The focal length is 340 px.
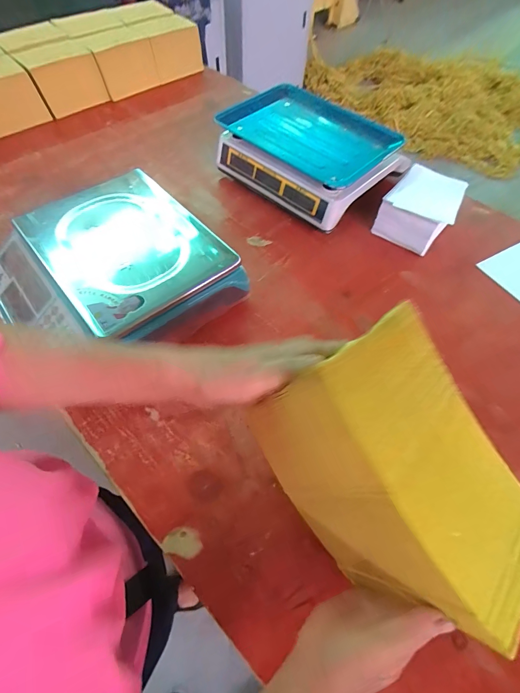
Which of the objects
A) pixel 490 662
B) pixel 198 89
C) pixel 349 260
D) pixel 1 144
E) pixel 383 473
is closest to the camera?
pixel 383 473

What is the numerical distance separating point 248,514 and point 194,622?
35.37 inches

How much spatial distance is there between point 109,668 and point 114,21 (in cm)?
131.3

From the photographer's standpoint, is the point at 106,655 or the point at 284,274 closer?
the point at 106,655

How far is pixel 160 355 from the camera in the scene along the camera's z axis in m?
0.306

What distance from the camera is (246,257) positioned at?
0.629 meters

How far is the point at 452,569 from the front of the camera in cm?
23.0

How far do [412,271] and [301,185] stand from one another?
0.268 meters

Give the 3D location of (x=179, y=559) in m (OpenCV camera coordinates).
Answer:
(-0.092, 0.243, 0.383)

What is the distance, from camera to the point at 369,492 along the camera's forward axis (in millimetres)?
239

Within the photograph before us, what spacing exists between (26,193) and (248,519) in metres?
0.778

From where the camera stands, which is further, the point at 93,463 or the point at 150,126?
the point at 150,126

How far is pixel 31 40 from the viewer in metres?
0.820

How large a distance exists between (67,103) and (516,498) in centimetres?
116.9

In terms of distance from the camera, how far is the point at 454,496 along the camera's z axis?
246 millimetres

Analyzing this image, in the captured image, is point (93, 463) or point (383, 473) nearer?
point (383, 473)

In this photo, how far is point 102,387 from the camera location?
1.008ft

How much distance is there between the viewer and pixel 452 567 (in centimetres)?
23.0

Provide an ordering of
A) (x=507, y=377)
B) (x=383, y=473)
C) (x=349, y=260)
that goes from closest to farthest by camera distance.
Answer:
1. (x=383, y=473)
2. (x=507, y=377)
3. (x=349, y=260)

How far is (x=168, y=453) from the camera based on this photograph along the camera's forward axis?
1.456 ft

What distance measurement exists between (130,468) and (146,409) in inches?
3.15

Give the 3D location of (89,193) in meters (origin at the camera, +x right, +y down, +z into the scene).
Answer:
(-0.275, -0.247, 0.544)

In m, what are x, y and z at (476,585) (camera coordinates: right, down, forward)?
(0.151, 0.167, 0.235)
